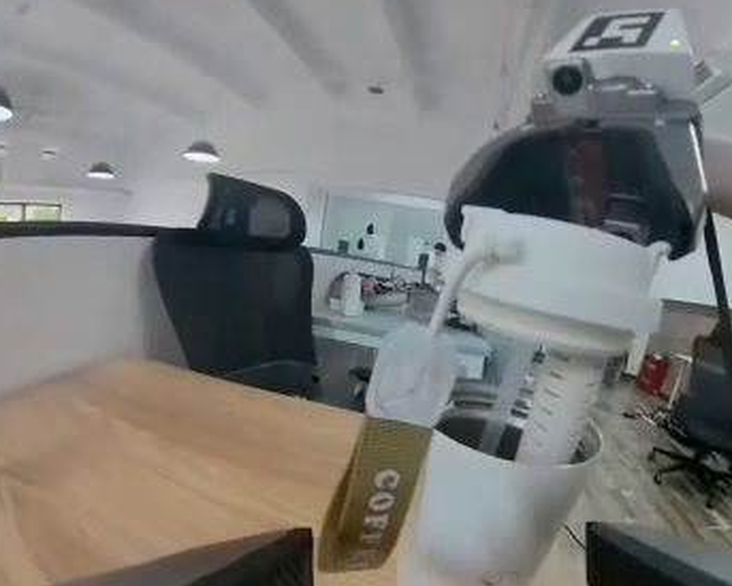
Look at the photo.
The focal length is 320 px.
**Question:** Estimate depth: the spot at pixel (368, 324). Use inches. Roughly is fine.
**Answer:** 49in

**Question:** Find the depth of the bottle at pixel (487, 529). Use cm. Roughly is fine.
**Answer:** 8cm

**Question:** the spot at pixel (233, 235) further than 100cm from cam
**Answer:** nope

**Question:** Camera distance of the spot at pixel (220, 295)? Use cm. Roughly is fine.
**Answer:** 83cm

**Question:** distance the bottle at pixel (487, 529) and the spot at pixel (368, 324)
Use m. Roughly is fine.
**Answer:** 1.17m

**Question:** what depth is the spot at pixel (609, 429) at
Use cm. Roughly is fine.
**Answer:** 207cm

